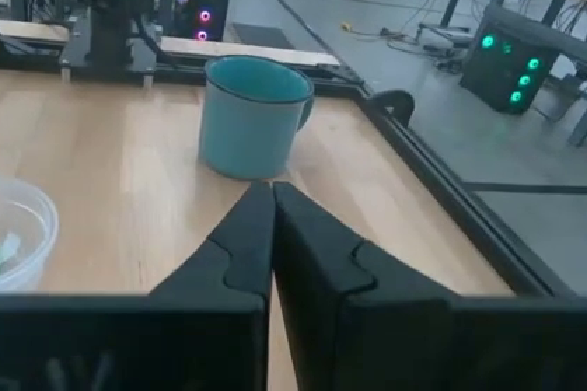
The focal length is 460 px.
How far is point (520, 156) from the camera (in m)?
2.58
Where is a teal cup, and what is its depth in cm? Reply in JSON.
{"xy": [243, 112], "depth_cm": 42.4}
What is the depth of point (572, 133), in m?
2.96
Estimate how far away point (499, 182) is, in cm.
227.5
